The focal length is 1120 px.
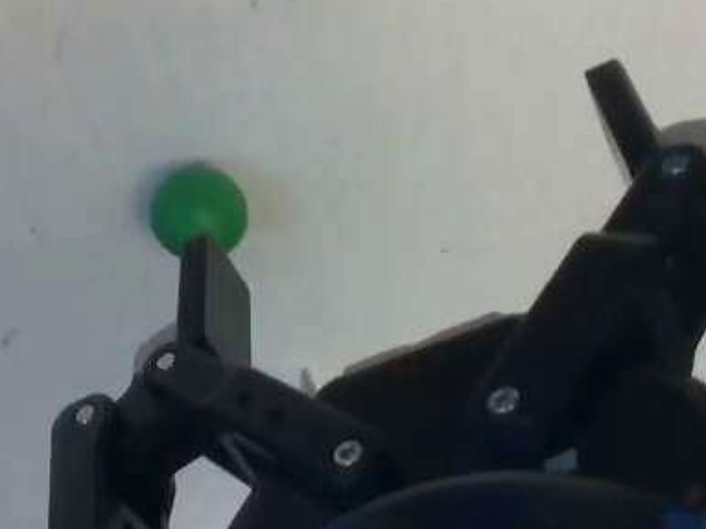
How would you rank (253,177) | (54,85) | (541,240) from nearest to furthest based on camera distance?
(54,85) → (253,177) → (541,240)

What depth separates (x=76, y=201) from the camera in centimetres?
51.5

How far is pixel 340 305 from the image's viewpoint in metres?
0.575

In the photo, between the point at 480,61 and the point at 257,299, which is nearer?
the point at 480,61

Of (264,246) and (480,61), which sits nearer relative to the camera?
(480,61)

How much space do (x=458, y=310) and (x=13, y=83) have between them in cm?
25.0

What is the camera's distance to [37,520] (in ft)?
2.175

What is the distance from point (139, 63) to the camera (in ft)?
1.556

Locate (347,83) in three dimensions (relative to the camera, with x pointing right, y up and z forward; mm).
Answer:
(-3, 78, 493)

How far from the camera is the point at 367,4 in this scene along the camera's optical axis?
0.471 metres

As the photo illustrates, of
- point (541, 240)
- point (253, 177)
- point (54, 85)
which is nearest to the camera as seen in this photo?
point (54, 85)

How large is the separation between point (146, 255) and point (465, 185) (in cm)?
15.6

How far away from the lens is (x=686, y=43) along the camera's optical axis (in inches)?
19.77

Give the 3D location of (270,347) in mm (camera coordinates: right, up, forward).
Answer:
(-44, -44, 588)

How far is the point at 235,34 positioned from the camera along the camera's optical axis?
0.471m

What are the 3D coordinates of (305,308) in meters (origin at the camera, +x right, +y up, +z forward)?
(-0.024, -0.023, 0.574)

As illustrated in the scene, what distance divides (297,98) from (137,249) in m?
0.111

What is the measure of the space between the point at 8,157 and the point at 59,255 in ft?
0.193

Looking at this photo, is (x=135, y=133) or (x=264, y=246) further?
(x=264, y=246)

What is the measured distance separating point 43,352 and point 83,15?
0.638 ft

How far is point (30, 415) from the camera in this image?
603 millimetres

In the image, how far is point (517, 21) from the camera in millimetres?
485

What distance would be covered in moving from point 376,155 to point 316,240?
0.055 meters
